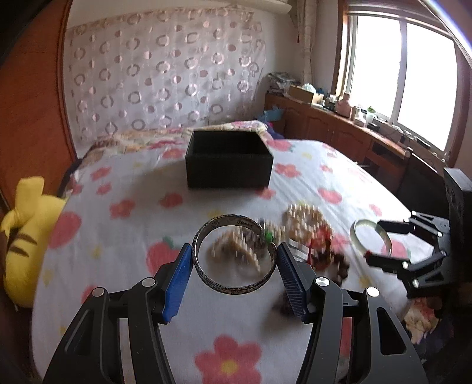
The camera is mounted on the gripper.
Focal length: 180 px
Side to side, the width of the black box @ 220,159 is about 124mm.
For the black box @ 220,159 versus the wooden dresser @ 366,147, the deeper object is the wooden dresser.
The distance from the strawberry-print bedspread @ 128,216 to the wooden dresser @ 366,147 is 1503mm.
